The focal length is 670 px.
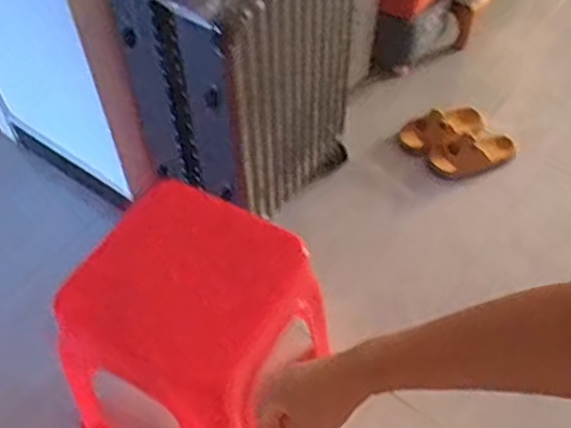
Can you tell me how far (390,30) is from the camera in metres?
1.744

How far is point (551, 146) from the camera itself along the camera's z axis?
5.656ft

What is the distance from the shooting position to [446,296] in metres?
1.781

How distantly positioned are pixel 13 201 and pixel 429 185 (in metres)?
1.415

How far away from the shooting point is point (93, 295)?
0.931 m

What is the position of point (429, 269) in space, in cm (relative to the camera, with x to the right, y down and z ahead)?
(38.7, 14.9, 177.5)

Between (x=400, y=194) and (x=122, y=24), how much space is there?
0.869 m

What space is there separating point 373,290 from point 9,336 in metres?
1.190

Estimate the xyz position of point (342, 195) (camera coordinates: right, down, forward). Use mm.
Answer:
(158, -52, 1843)

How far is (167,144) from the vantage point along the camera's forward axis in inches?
55.34

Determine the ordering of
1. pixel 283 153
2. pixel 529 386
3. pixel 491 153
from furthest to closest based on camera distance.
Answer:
pixel 491 153 → pixel 283 153 → pixel 529 386

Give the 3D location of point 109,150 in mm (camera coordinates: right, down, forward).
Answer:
(-413, -150, 1585)

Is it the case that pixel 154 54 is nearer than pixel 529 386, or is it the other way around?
pixel 529 386

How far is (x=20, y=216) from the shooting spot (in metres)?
2.300

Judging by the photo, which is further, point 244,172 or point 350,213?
point 350,213

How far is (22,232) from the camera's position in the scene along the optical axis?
229.3 cm

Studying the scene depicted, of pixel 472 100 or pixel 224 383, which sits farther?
pixel 472 100

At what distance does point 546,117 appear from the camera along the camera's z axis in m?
1.718

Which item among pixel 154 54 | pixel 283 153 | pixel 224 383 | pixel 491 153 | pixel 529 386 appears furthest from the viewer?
pixel 491 153

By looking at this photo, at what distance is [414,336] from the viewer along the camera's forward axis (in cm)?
46.2

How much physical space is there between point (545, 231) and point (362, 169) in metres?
0.502

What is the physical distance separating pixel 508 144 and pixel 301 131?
59.5 cm

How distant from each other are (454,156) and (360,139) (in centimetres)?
28.8
